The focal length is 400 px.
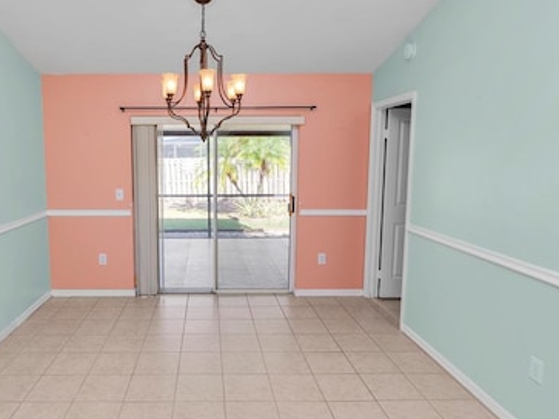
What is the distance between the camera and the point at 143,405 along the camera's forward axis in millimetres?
2347

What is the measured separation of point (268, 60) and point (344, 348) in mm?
2696

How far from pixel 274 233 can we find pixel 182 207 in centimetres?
271

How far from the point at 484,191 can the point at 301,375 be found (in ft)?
5.56

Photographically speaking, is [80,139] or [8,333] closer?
[8,333]

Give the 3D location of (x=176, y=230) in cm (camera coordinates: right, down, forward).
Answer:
(-238, 47, 873)

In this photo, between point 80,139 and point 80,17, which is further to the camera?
point 80,139

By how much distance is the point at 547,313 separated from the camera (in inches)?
91.1

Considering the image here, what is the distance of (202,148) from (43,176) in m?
1.92

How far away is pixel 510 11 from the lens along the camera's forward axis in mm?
2515

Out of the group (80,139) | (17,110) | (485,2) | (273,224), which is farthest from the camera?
(273,224)

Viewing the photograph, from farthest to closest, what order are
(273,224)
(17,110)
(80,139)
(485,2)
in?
(273,224) → (80,139) → (17,110) → (485,2)

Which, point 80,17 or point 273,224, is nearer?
point 80,17

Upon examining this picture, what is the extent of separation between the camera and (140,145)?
159 inches

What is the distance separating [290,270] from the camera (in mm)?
4644

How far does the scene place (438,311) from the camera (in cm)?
329

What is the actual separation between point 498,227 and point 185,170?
12.7ft

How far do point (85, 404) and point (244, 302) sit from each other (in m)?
2.12

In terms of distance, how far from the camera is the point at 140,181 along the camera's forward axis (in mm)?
4098

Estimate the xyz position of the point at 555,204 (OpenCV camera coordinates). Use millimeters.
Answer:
(1313, -31, 2257)

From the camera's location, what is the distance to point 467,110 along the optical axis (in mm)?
2914

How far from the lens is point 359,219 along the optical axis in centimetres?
460

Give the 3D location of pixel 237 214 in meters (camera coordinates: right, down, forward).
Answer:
(-0.74, 0.09, 6.60)
